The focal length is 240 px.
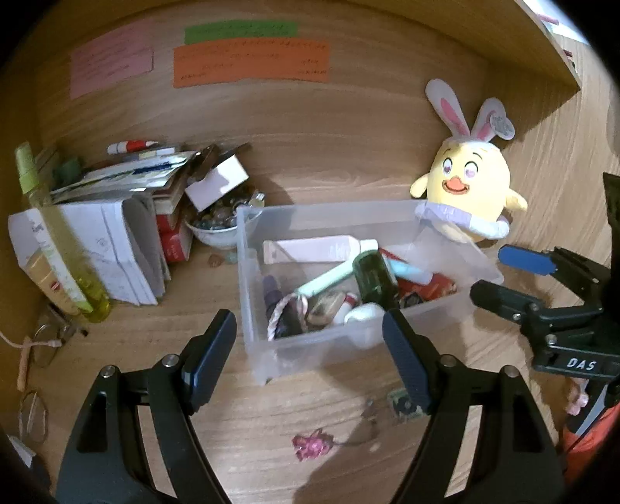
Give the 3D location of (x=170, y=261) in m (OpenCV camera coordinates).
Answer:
(-0.173, 0.013, 0.260)

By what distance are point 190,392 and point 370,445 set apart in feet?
0.53

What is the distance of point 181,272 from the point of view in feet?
0.89

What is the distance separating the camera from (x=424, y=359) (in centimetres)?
7.2

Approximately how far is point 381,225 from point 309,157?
0.15m

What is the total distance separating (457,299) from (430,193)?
0.24 meters

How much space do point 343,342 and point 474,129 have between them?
1.296 feet

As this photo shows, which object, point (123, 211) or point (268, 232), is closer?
point (123, 211)

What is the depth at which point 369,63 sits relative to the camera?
0.26m

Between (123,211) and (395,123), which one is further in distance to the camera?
(395,123)

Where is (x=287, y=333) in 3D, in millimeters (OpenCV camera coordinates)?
(-19, 68, 188)

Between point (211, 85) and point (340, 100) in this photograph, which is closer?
point (211, 85)

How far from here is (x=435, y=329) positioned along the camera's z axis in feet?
0.71

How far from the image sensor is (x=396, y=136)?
0.34 metres

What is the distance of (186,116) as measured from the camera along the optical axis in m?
0.25

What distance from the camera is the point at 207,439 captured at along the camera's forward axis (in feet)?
0.44

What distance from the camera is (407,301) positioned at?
9.12 inches
